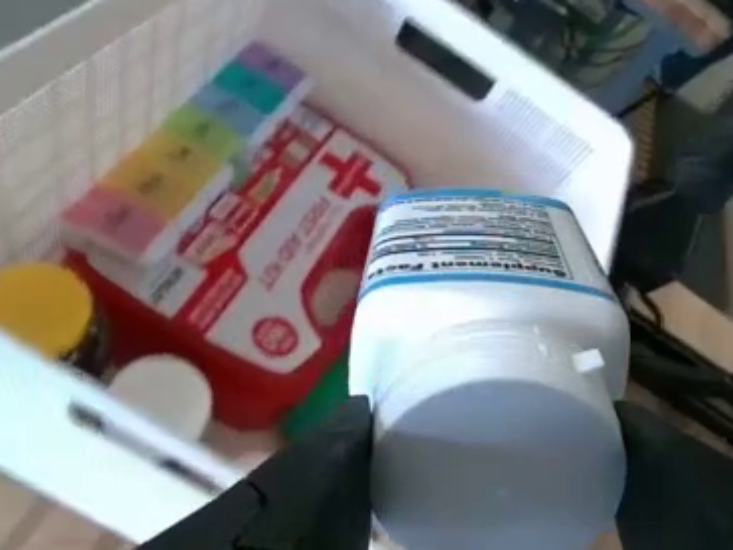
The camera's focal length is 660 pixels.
Held up as a printed transparency and seen from its printed side, which side of the amber bottle at <33, 315> would the white pill bottle at <468, 256> be on, right or left?
Answer: right
To blur out the amber bottle at <33, 315> for privacy, which half of the image should I blur, left or right?
Answer: left
Rebuilding this photo as paper cutout layers, should the amber bottle at <33, 315> be placed in front of the white pill bottle at <468, 256>?
Answer: no
